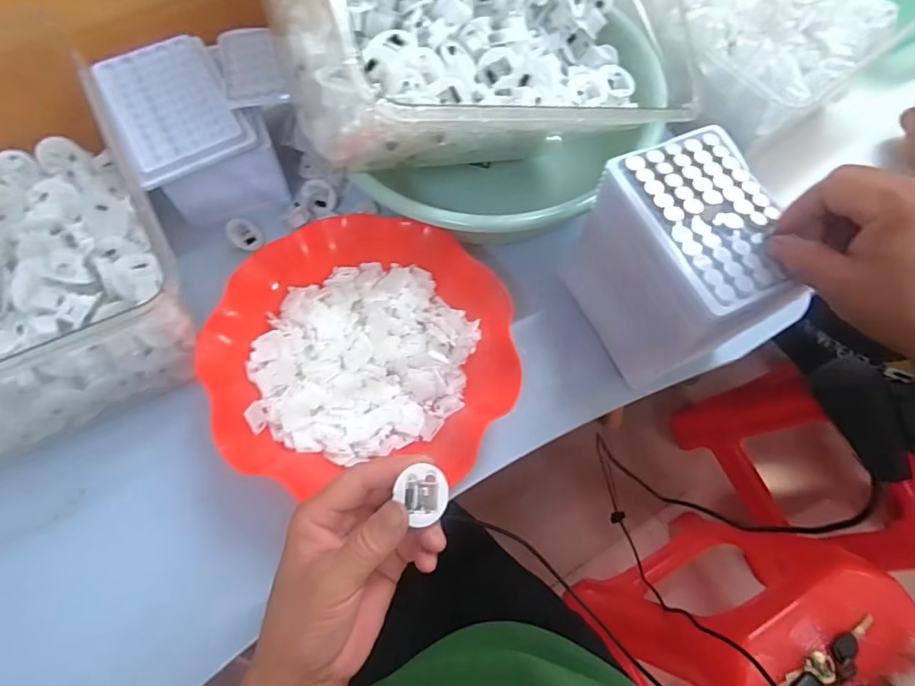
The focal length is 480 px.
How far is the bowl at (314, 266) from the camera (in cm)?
37.8
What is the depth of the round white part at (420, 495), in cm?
26.7
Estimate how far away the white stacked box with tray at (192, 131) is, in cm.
43.5
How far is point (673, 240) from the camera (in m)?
0.32
